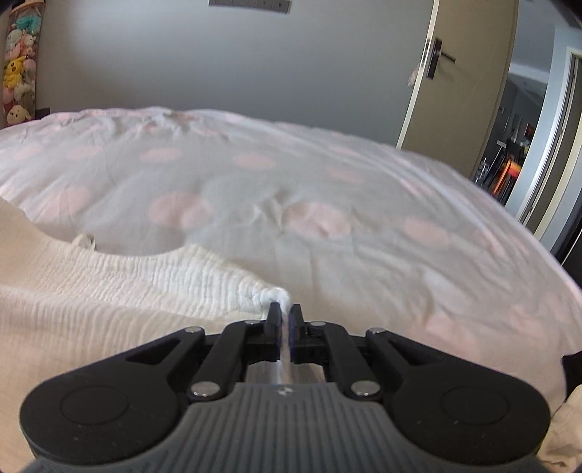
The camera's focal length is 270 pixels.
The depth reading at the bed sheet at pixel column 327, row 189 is 0.369 m.
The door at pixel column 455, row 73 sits 1.122 m from the camera.
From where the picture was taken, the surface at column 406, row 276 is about 0.243 m away.
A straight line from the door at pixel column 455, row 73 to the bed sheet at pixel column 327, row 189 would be 1.500 m long.
